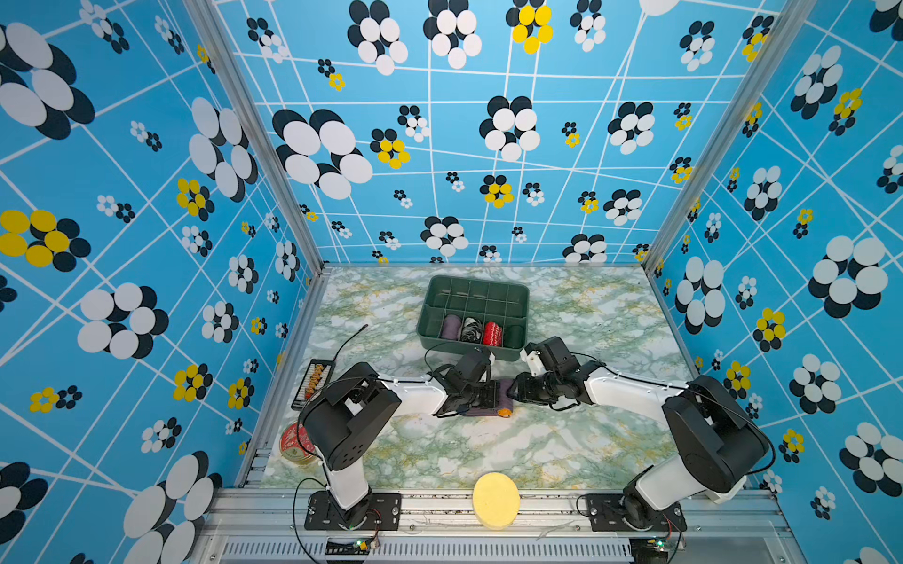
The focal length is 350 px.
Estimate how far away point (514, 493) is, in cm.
74.6
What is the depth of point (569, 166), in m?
0.973
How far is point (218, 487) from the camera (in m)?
0.786
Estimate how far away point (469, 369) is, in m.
0.730
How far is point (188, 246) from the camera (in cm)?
69.4
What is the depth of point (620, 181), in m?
1.012
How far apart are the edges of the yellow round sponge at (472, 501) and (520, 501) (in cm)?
10.1
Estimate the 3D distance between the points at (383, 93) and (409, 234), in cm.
44.1
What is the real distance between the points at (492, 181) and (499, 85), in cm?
25.8
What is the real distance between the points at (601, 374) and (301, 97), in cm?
92.3
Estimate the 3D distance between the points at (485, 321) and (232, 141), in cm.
77.0
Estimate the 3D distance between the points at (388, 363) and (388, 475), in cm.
29.2
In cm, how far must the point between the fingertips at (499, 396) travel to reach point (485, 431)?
9.4
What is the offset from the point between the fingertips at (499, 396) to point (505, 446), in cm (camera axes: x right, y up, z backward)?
0.8, -10.2, 6.5
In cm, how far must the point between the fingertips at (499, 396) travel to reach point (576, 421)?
20.2
